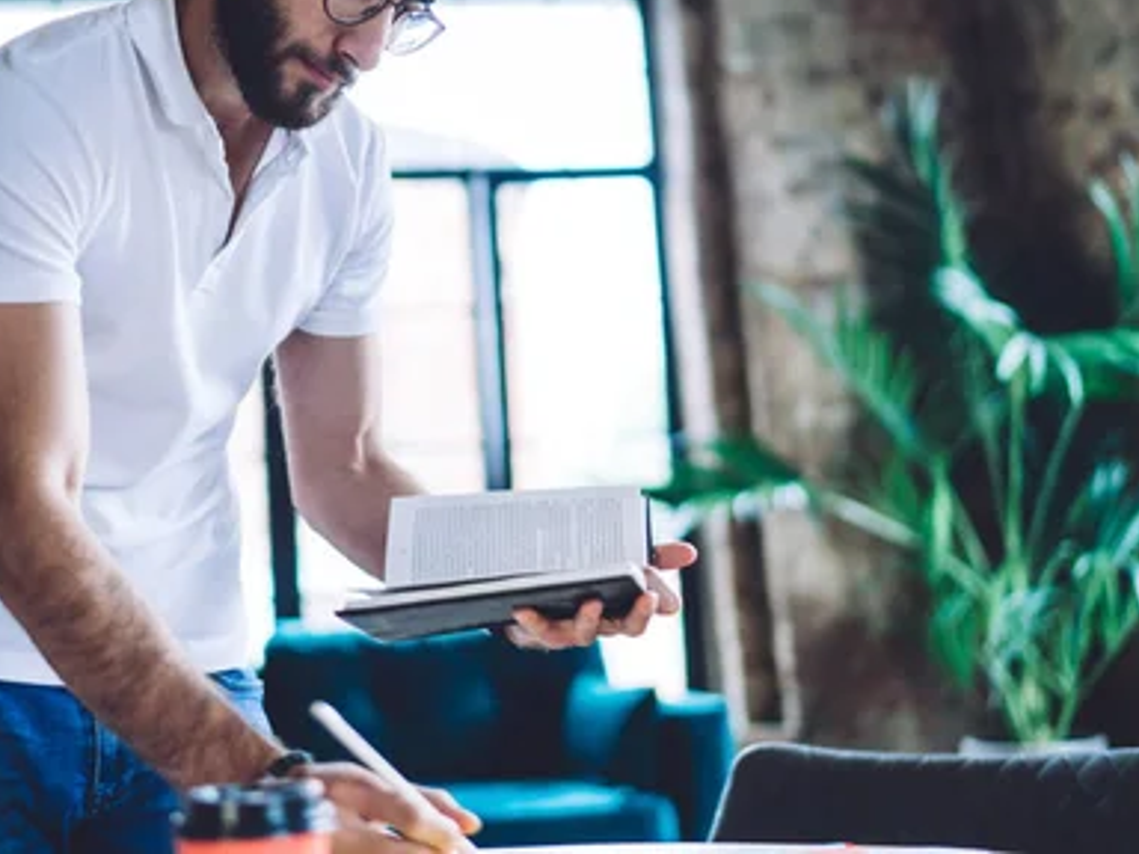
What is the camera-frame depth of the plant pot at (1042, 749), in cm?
403.9
